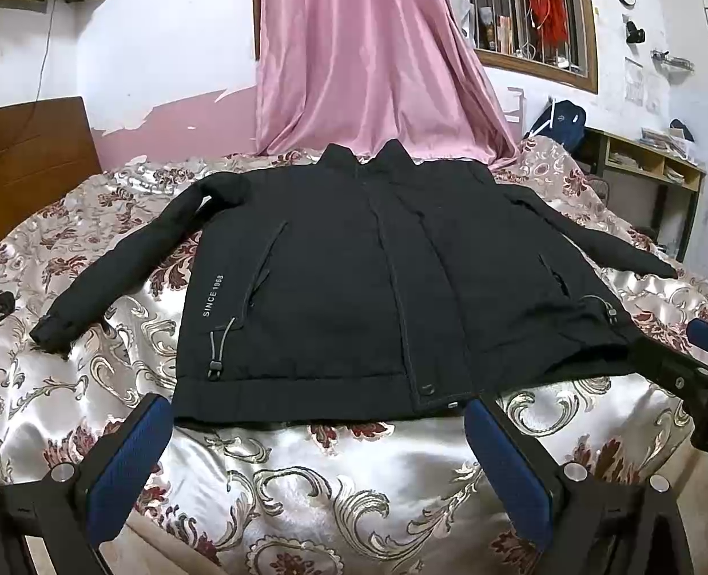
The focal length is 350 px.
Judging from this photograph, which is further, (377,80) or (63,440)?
(377,80)

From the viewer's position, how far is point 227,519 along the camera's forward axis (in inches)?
8.54

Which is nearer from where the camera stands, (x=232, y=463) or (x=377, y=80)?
(x=232, y=463)

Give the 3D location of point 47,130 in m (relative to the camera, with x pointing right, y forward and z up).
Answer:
(-1.206, 0.908, 0.662)

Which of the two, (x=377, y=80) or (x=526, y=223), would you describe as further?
(x=377, y=80)

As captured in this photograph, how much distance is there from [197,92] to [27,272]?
1.119 metres

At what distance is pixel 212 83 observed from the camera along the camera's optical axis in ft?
4.176

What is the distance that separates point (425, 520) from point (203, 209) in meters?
0.475

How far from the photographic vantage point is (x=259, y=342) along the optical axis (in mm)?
297

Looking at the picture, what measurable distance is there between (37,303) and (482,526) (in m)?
0.738

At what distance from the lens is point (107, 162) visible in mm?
1373

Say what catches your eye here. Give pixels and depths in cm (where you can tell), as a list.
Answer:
- desk [651,174]
- silvery floral cover [336,500]: 23.1 cm
- pink curtain [370,43]: 120.9 cm
- black jacket [370,277]: 35.8 cm

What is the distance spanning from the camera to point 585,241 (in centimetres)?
57.9

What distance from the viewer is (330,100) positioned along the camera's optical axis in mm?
1292

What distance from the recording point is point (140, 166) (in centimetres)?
122.2

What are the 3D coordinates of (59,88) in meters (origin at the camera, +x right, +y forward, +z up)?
(-1.297, 0.982, 0.939)

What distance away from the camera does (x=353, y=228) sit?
0.443 metres

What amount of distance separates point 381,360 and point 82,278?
39.4cm
